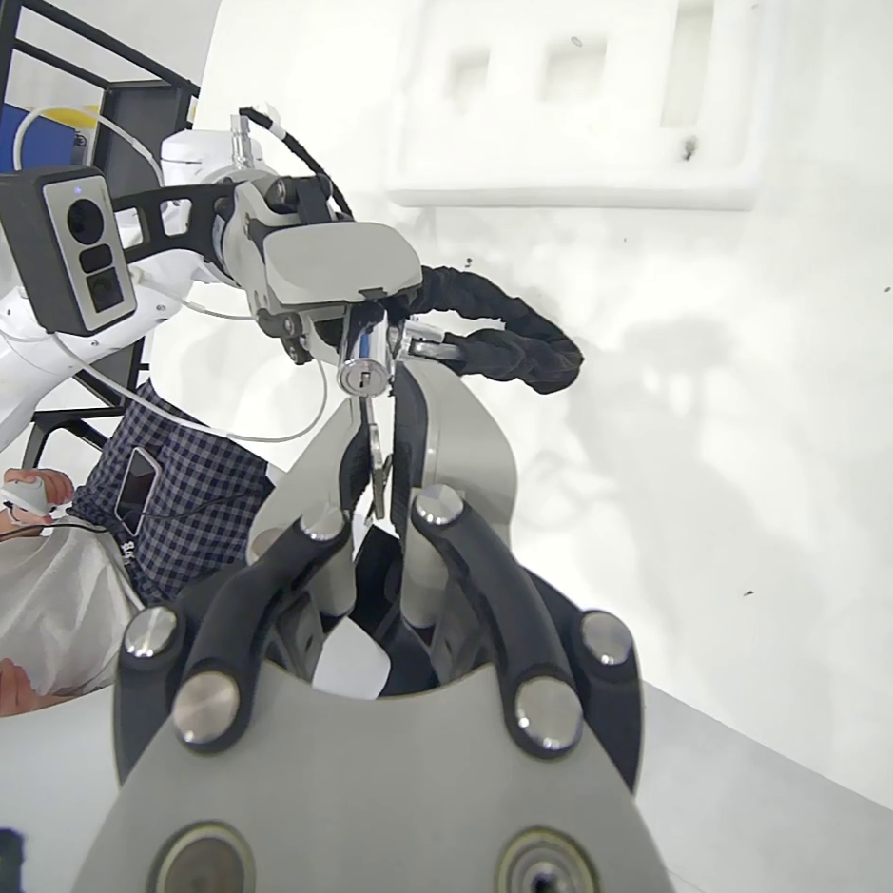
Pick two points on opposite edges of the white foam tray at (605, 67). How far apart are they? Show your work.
True size ≈ 30.7 cm
Opposite edges: (400, 56), (777, 61)
Size in pixels = sqrt((777 - 400)^2 + (61 - 56)^2) = 377 px
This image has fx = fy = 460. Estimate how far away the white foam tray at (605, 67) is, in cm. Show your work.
Distance from the camera = focal length * true size / size in pixels = 460 * 30.7 / 377 = 37.5 cm
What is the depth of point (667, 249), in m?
0.35
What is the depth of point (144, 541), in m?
0.73
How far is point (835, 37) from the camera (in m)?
0.28
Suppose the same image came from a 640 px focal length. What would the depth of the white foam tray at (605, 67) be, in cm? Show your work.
Distance from the camera = focal length * true size / size in pixels = 640 * 30.7 / 377 = 52.1 cm
